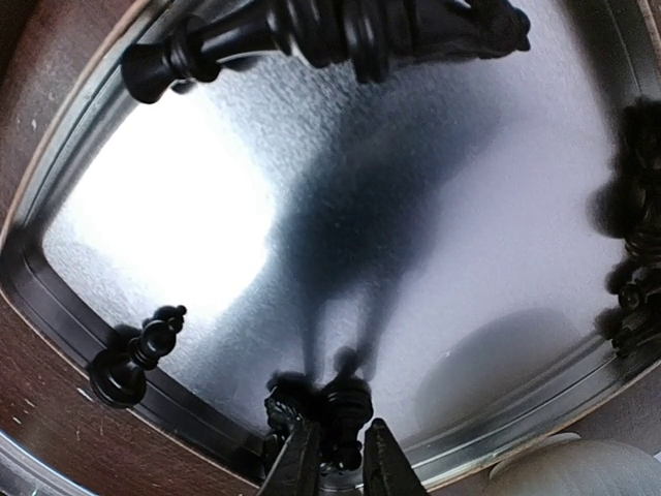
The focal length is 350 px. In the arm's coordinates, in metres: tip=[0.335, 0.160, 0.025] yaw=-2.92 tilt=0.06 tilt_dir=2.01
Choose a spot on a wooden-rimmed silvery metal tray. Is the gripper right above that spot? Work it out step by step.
Wooden-rimmed silvery metal tray: pixel (416, 212)
Spot straight below the gripper: (341, 433)
Error right in the picture ≈ 0.017 m
Error up in the picture ≈ 0.063 m
Picture right, in the arm's axes = (cos(yaw), sin(yaw)) = (cos(-2.92), sin(-2.92)) = (-0.976, -0.220)
Picture up, in the arm's axes = (-sin(yaw), cos(yaw)) = (0.220, -0.976)
Move = error right · picture right + error up · picture up = 0.017 · (-0.976, -0.220) + 0.063 · (0.220, -0.976) = (-0.003, -0.065) m
Goal = tip + move = (0.335, 0.160) + (-0.003, -0.065) = (0.332, 0.095) m
Length of the move = √((-0.003)² + (-0.065)²) = 0.065 m
Lined up (within 0.02 m)? 0.065 ≥ 0.02, so no
